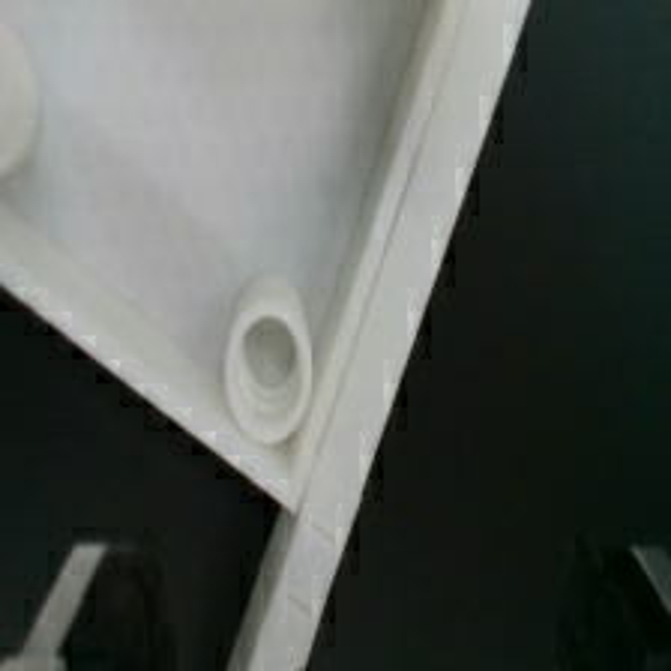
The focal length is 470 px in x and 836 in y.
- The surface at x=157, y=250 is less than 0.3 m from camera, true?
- Yes.
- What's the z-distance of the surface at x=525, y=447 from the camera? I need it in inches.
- Roughly 9.1 in.
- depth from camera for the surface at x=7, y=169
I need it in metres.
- Roughly 0.168 m.
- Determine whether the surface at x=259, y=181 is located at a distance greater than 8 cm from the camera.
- Yes.
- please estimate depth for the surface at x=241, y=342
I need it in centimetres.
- Roughly 17.8 cm.
